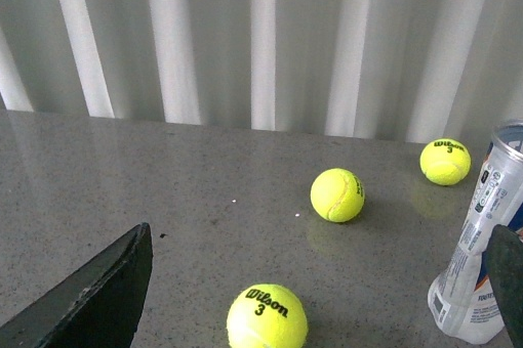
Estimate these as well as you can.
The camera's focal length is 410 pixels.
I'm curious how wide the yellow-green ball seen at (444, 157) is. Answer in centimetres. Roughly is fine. Approximately 7 cm.
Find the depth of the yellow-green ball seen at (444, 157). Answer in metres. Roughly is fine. Roughly 0.58 m from the viewpoint.
